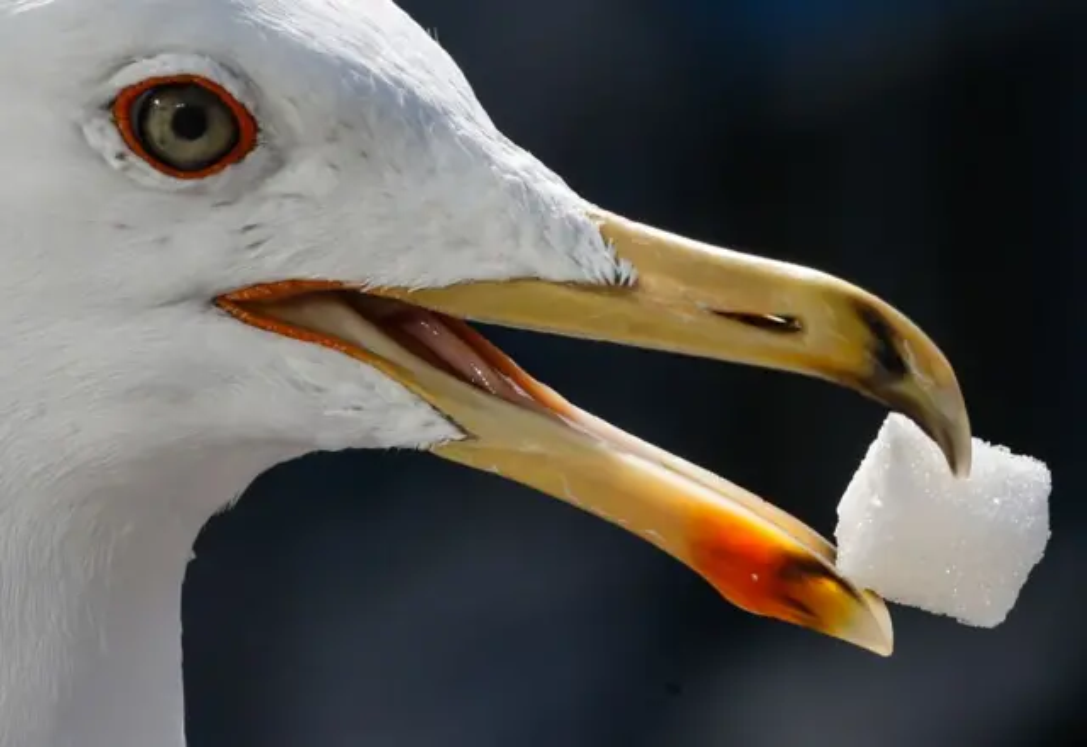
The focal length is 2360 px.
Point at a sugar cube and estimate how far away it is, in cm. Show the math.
Location: (943, 525)
Edge pixels: (839, 503), (1043, 549)
Apparent size = sqrt((1043 - 839)^2 + (549 - 503)^2) = 209 px
Actual size ≈ 2.3 cm
Distance = focal length * actual size / apparent size = 2360 * 2.3 / 209 = 26.0 cm
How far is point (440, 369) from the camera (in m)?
0.237
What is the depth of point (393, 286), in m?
0.227
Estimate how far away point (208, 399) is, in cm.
23.0
